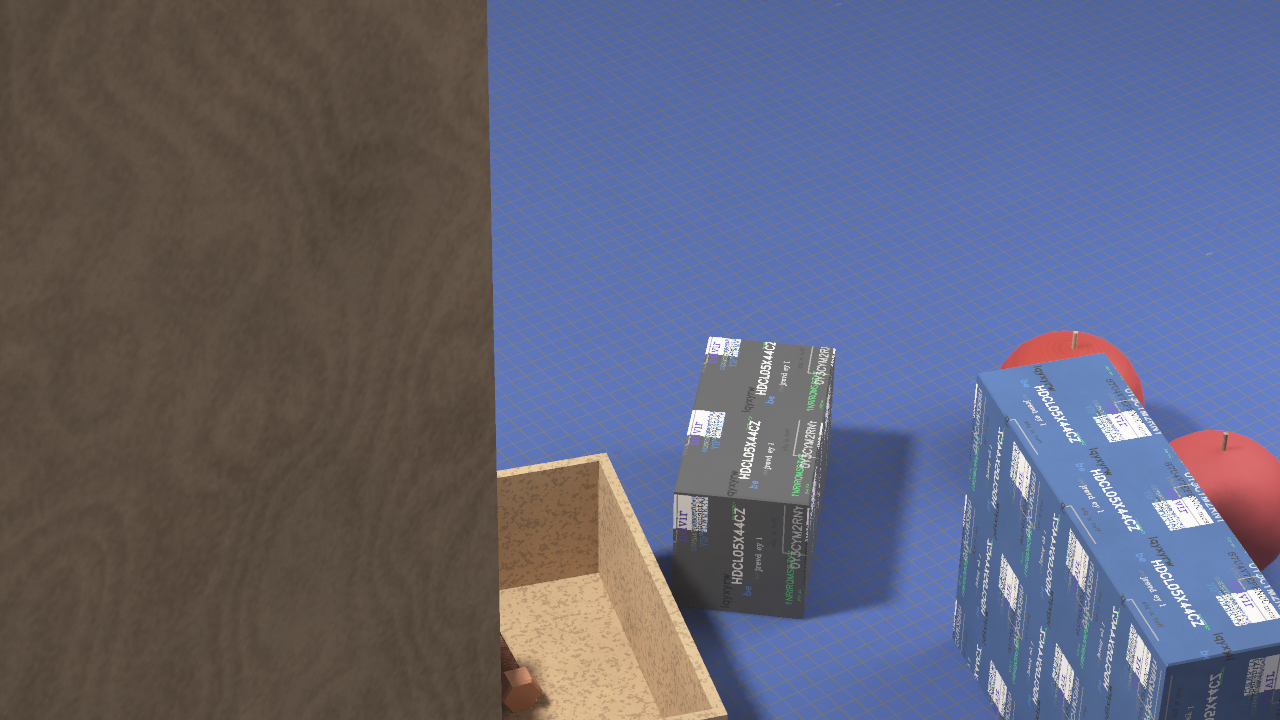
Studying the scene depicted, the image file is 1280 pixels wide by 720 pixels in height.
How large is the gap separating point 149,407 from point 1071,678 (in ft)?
2.352

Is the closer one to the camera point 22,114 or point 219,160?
point 22,114

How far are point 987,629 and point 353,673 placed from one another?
66.7 centimetres

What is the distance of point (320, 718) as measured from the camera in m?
0.819

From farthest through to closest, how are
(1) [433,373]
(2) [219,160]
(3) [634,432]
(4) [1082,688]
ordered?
(3) [634,432]
(4) [1082,688]
(1) [433,373]
(2) [219,160]

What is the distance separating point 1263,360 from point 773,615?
14.35 inches

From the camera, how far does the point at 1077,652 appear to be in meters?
1.331

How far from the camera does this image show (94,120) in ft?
2.156

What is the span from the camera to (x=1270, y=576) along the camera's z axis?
1.538m

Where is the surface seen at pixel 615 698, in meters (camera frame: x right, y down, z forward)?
(-0.012, 0.164, 1.453)

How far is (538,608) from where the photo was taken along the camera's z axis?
150.7 centimetres

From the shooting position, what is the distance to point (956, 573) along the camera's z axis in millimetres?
1537

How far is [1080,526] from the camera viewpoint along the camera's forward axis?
130.8 centimetres

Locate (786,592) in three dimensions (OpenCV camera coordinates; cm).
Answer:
(7.3, 11.6, 149.7)

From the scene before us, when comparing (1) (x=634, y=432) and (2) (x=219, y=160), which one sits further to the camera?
(1) (x=634, y=432)

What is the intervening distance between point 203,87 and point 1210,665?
67.9cm

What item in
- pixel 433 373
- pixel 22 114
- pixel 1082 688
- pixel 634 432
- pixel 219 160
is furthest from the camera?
pixel 634 432

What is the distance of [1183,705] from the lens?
1251 mm

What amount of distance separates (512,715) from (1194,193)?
62.6 cm

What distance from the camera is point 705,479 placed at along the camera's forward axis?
1.478 metres

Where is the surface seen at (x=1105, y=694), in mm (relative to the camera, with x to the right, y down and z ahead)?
(203, 146, 1305)

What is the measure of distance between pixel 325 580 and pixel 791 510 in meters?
0.689

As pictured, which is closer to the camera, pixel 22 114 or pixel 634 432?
pixel 22 114
